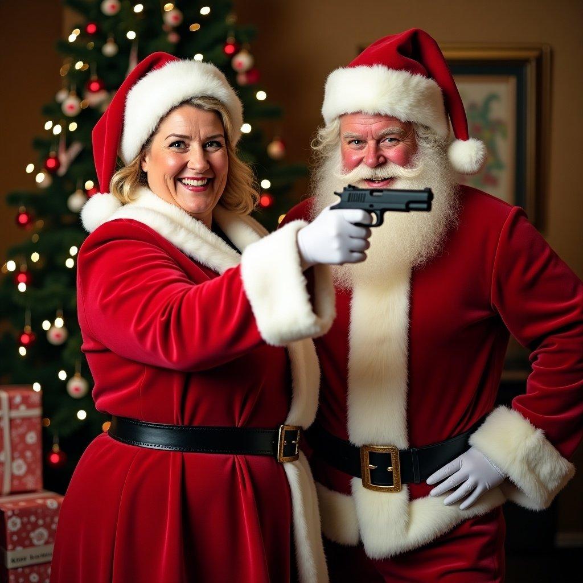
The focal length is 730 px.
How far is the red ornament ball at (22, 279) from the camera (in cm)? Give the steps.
Opposite edges: (15, 278), (30, 278)
True span ≈ 7.8 cm
Apparent span = 30 − 15 = 15 px
Depth = focal length × true span / apparent span = 730 × 7.8 / 15 = 379.6 cm
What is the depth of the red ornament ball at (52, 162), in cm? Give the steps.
Opposite edges: (52, 152), (52, 172)
True span ≈ 9.7 cm
Apparent span = 172 − 152 = 20 px
Depth = focal length × true span / apparent span = 730 × 9.7 / 20 = 354.0 cm
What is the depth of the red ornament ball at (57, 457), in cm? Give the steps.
Opposite edges: (55, 444), (55, 467)
True span ≈ 11.3 cm
Apparent span = 467 − 444 = 23 px
Depth = focal length × true span / apparent span = 730 × 11.3 / 23 = 358.7 cm
